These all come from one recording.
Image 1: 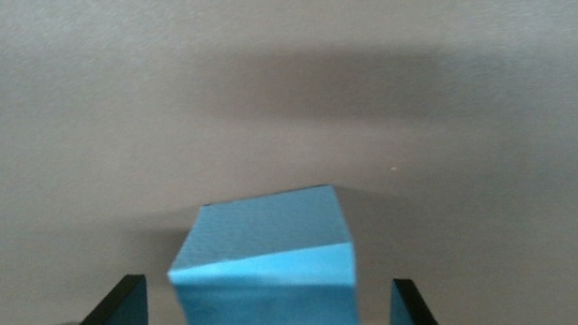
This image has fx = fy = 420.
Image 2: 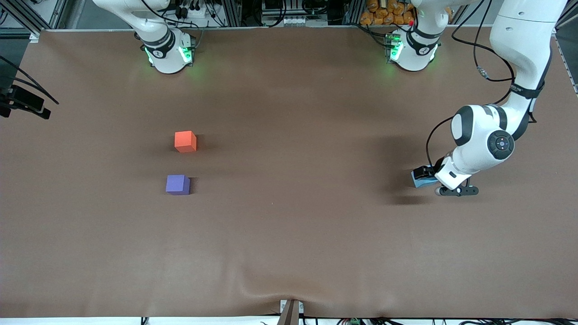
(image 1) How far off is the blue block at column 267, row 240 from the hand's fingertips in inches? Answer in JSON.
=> {"answer_in": 1.6}
